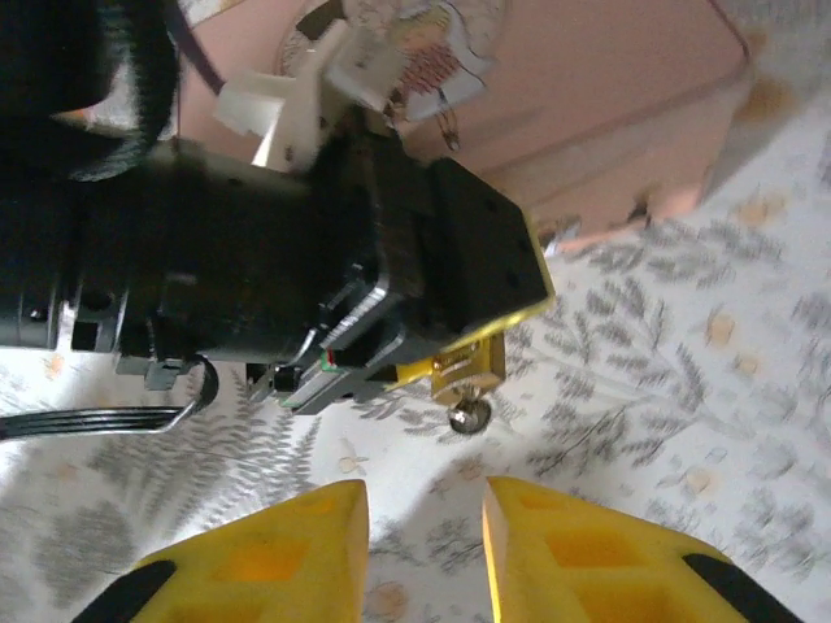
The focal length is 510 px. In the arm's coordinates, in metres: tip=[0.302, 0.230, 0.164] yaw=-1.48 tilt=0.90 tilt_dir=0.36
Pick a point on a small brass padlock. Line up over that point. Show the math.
Small brass padlock: at (474, 366)
Going straight down, the gripper lands at: (531, 521)
Error right in the picture ≈ -0.004 m
Error up in the picture ≈ 0.047 m
Picture right, in the arm's axes = (cos(yaw), sin(yaw)) = (cos(-1.48), sin(-1.48)) = (0.091, -0.996)
Picture up, in the arm's axes = (-sin(yaw), cos(yaw)) = (0.996, 0.091)
Move = error right × picture right + error up × picture up = -0.004 × (0.091, -0.996) + 0.047 × (0.996, 0.091) = (0.046, 0.008) m
Goal = tip + move = (0.302, 0.230) + (0.046, 0.008) = (0.348, 0.238) m
Distance to move = √(0.046² + 0.008²) = 0.047 m
Already lined up (within 0.02 m)? 0.047 ≥ 0.02, so no
